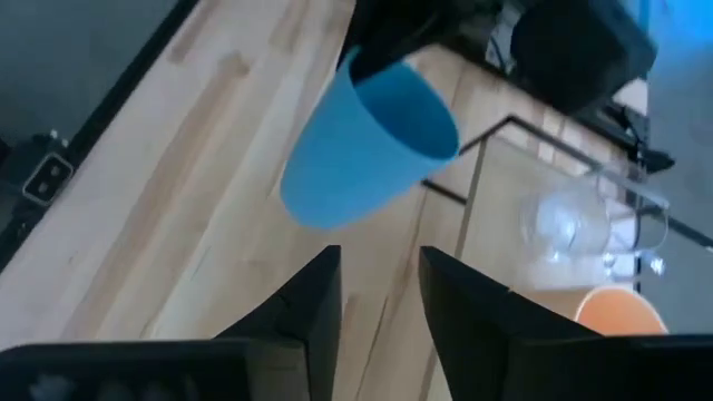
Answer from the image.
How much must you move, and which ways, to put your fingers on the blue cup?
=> Roughly 0.1 cm left, 2.2 cm up and 6.9 cm forward.
